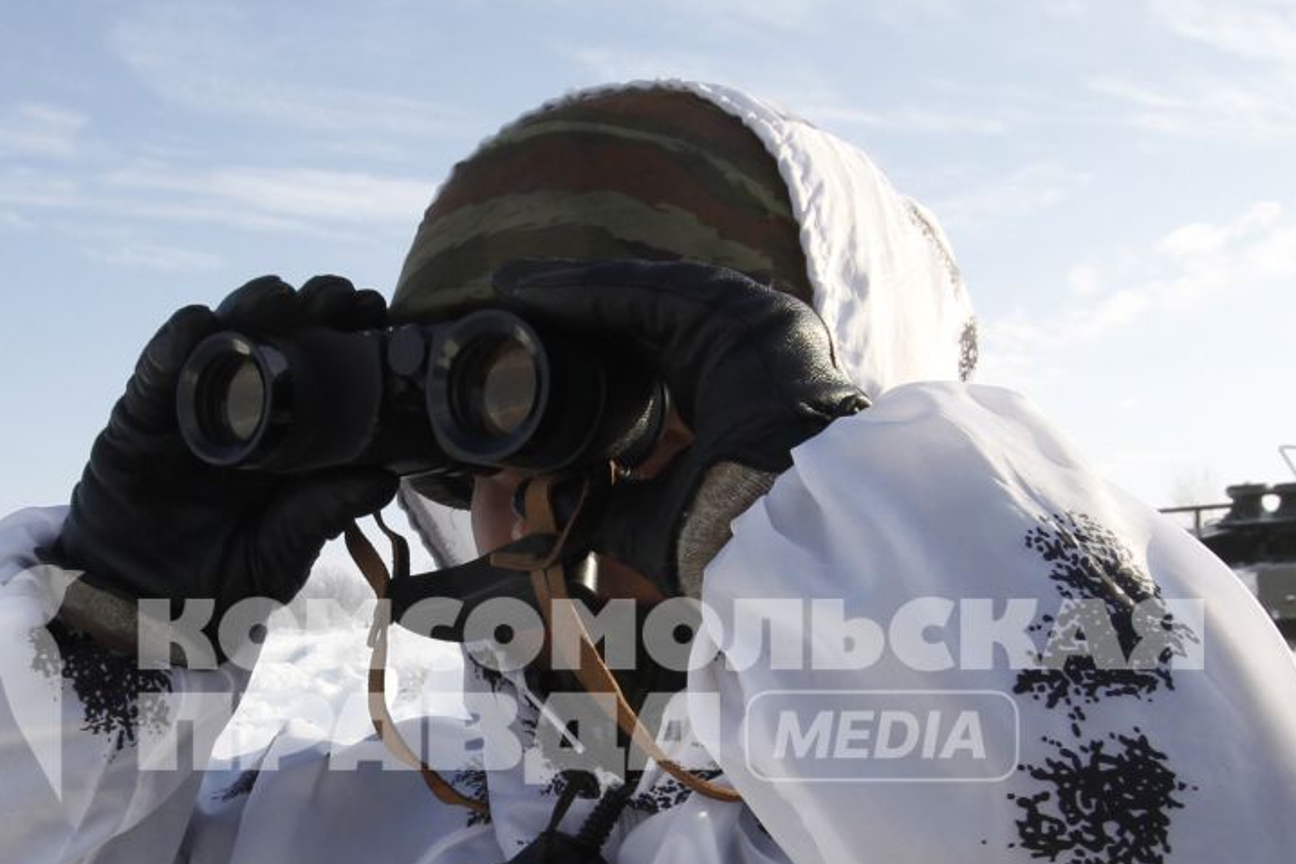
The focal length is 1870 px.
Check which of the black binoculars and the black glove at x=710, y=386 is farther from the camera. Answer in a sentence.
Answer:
Comparing the black binoculars with the black glove at x=710, y=386, the object at greater depth is the black binoculars.
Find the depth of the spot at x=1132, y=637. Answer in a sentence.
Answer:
The depth of the spot at x=1132, y=637 is 494mm.
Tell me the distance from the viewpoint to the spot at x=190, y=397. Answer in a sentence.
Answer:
The camera is separated from the spot at x=190, y=397 by 670mm.
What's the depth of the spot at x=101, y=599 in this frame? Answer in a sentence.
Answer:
The spot at x=101, y=599 lies at roughly 707mm from the camera.
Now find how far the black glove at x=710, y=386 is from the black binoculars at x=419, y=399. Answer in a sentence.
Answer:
The distance from the black binoculars at x=419, y=399 to the black glove at x=710, y=386 is 134mm.
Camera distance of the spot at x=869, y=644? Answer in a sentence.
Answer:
The spot at x=869, y=644 is at a depth of 512mm.
